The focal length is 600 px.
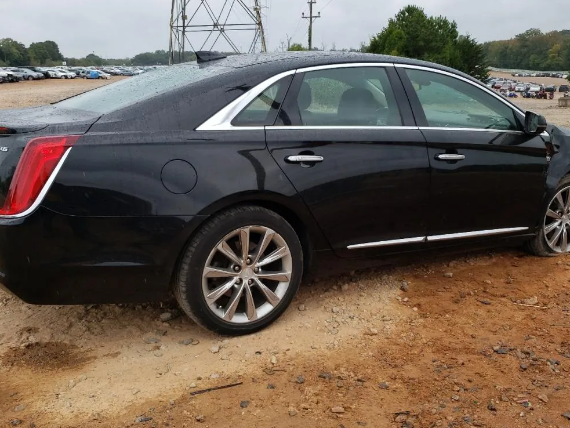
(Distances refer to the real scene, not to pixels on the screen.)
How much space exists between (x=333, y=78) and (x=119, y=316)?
6.50ft

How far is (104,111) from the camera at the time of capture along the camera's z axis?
10.6 ft

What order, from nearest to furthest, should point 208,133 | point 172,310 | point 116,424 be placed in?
point 116,424 → point 208,133 → point 172,310

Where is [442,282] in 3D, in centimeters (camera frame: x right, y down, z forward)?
(112, 48, 425)

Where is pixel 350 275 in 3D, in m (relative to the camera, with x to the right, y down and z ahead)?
(0.47, 0.45, 4.32)

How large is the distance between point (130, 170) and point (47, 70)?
74.0m

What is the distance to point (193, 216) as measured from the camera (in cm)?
305

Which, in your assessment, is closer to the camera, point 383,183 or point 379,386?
point 379,386

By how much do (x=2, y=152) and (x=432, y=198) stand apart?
2538 mm

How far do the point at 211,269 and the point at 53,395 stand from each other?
3.19ft

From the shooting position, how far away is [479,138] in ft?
13.4

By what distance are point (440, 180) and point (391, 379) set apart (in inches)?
57.7

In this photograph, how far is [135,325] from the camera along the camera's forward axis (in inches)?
142

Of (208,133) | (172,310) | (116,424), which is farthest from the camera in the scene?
(172,310)

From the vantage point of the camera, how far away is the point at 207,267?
3188mm

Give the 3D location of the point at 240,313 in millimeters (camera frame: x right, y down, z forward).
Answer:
(-253, 565, 3404)

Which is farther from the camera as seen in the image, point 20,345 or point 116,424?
point 20,345

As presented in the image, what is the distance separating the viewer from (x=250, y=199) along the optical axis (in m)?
3.24

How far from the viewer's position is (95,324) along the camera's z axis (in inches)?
142

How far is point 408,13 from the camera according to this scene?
54.3 metres

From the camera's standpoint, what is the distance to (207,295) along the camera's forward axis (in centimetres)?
323

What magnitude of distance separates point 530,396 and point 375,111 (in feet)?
6.22

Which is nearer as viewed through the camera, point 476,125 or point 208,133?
point 208,133
